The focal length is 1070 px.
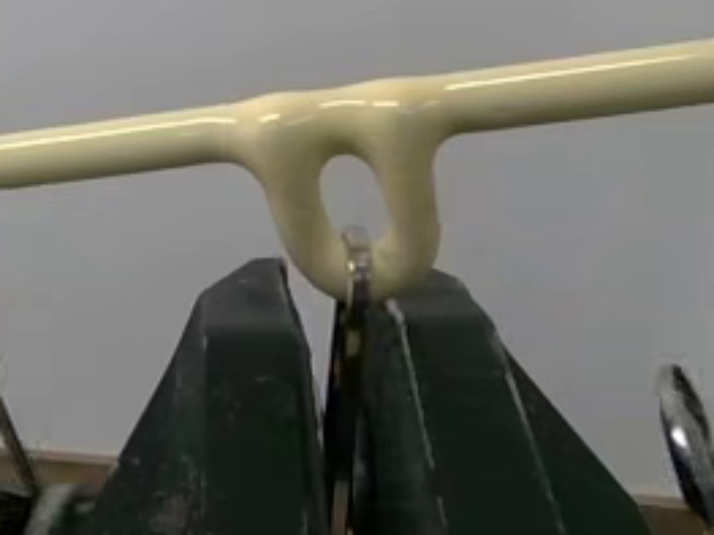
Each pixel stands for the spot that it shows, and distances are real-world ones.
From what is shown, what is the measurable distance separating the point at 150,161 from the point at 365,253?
0.080 ft

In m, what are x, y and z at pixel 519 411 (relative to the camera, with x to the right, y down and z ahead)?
(0.011, 0.010, 0.077)

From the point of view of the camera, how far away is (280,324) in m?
0.08

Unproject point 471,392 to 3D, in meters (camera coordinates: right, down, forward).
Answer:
(0.008, 0.009, 0.078)

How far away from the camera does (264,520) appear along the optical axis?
0.07 metres

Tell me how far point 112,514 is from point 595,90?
0.06 m

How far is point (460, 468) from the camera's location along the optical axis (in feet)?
0.23

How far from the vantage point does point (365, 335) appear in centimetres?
8.9

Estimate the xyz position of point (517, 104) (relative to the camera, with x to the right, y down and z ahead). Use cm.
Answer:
(1.4, -1.5, 9.5)

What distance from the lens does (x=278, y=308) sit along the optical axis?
8.4cm

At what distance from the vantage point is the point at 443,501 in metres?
0.07

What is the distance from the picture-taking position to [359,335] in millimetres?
90

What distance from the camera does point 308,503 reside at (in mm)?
67

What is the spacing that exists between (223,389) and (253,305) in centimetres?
1.1

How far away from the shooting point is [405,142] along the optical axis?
9.5cm
